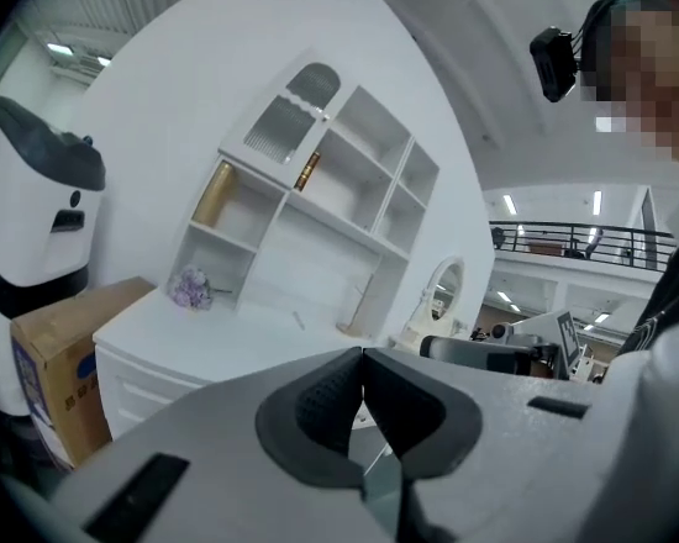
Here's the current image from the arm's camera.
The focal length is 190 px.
Operator: what is distance of pixel (412, 117) to the camera
Measure in millimetres.
Robot: The photo places pixel (412, 117) at a depth of 1066 mm.
Operator: Locate a desk and estimate the distance from the camera (millimetres). It may not be in the frame, in which case answer "skip".
Robot: (195, 347), 383 mm
Operator: Which one is more distant from the lens: pixel (491, 170) or pixel (414, 327)?
Robot: For pixel (491, 170) versus pixel (414, 327), the deeper object is pixel (491, 170).
